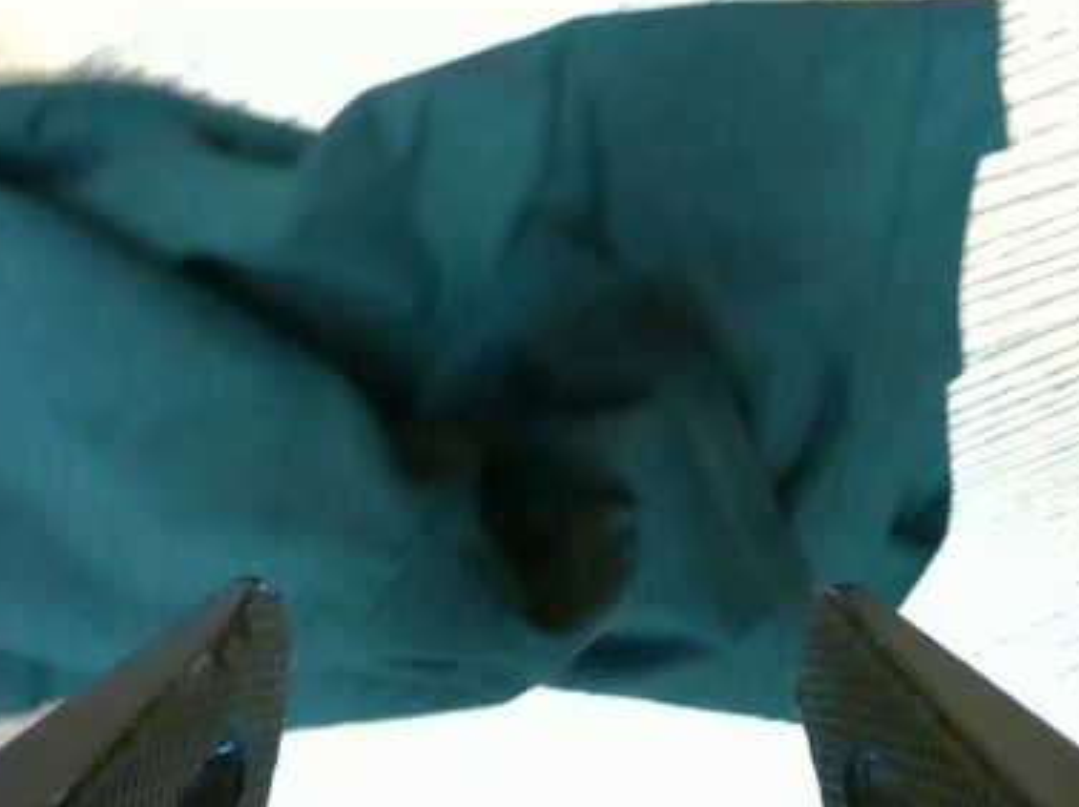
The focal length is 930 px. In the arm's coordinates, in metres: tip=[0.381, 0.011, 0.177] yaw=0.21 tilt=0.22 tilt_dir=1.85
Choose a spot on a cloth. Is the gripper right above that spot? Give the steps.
Cloth: pixel (490, 353)
Going straight down, the gripper lands at: (555, 281)
Gap right in the picture ≈ -0.019 m
Gap up in the picture ≈ -0.022 m
Picture right, in the arm's axes = (cos(yaw), sin(yaw)) = (cos(0.21), sin(0.21)) = (0.978, 0.208)
Picture up, in the arm's axes = (-sin(yaw), cos(yaw)) = (-0.208, 0.978)
Move = gap right * picture right + gap up * picture up = -0.019 * (0.978, 0.208) + (-0.022) * (-0.208, 0.978) = (-0.014, -0.025) m
Target = tip + move = (0.381, 0.011) + (-0.014, -0.025) = (0.367, -0.014) m
Distance to move = sqrt((-0.014)^2 + (-0.025)^2) = 0.029 m
Lined up (within 0.02 m)? 0.029 >= 0.02, so no
